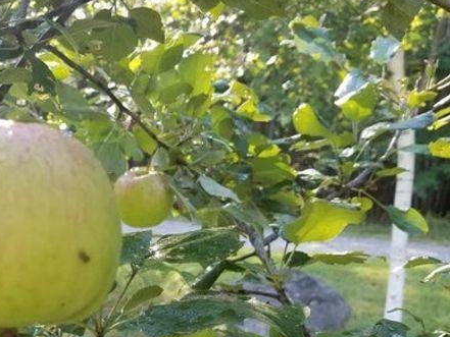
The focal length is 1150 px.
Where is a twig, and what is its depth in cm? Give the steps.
Pixel: (109, 94)
Edges: (45, 45), (171, 150)
Apparent span = √((171 - 45)² + (150 - 45)²) = 164 px
Physical span ≈ 9.0 cm
Depth = focal length · physical span / apparent span = 1150 · 9.0 / 164 = 63.1 cm
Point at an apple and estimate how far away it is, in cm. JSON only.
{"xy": [14, 228], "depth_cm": 38.8}
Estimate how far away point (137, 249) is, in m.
0.523
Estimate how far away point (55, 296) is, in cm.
39.8
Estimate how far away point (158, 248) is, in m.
0.547
